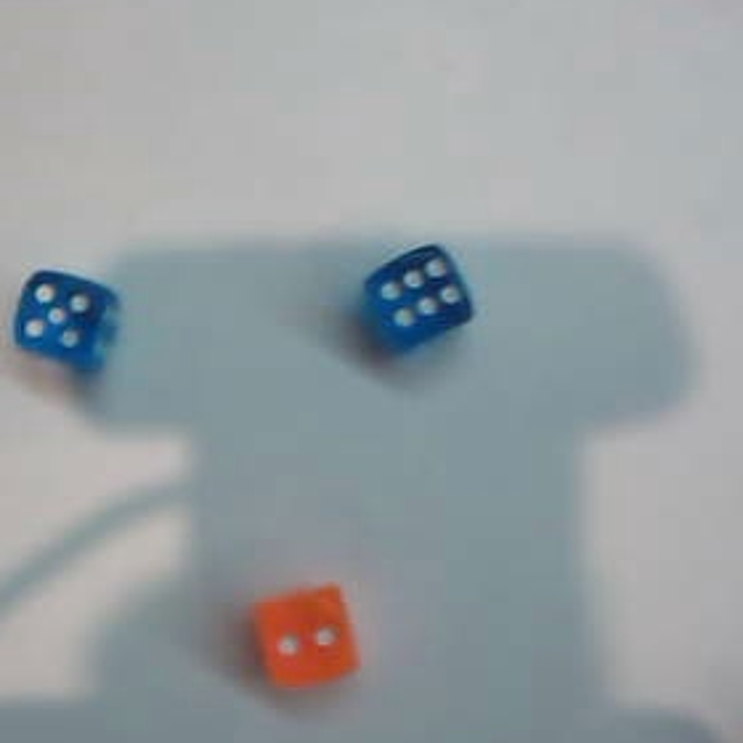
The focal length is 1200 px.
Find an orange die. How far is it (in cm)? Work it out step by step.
Pixel: (306, 638)
Edges: (255, 650), (351, 626)
Span in the image = √((351 - 255)² + (650 - 626)²) = 99 px
True span ≈ 1.3 cm
Distance from the camera = focal length × true span / span in the image = 1200 × 1.3 / 99 = 15.8 cm
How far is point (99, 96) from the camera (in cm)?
17.4
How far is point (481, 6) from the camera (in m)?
0.17
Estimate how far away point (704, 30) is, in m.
0.17
